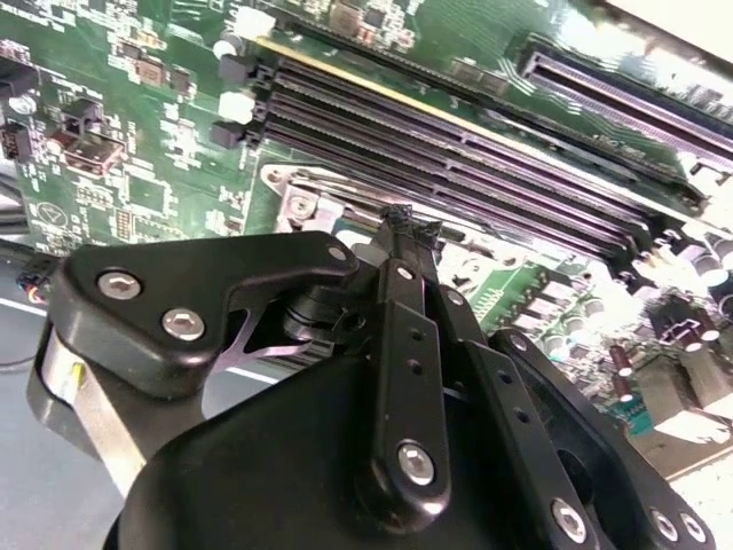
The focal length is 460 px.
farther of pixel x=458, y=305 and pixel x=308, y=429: pixel x=458, y=305
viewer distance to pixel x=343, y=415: 0.07 meters
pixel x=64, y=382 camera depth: 0.07 meters
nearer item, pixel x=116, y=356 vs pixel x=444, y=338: pixel x=116, y=356
